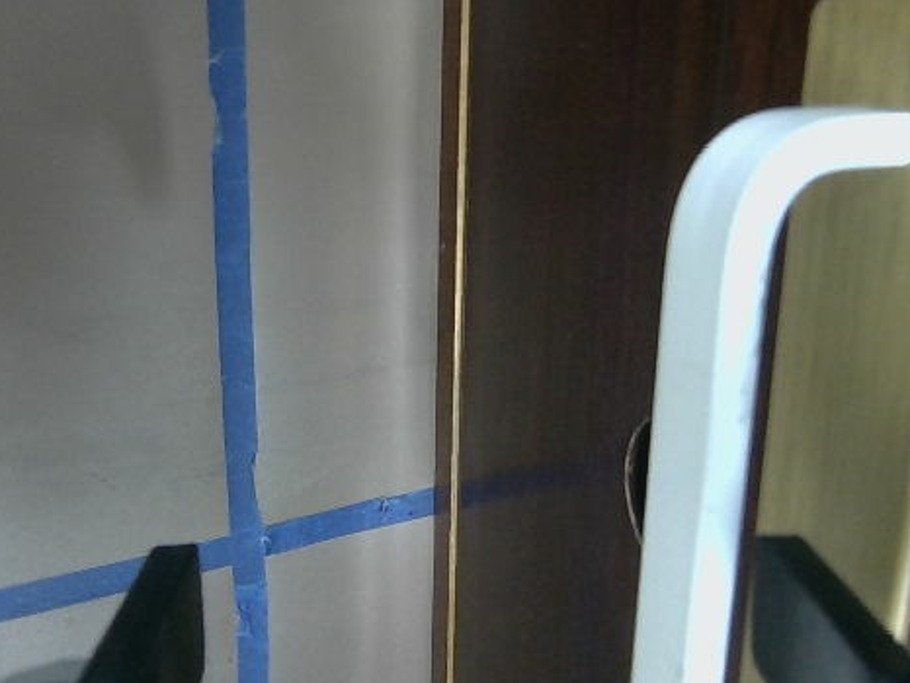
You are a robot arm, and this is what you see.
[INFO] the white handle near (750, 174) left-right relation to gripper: right
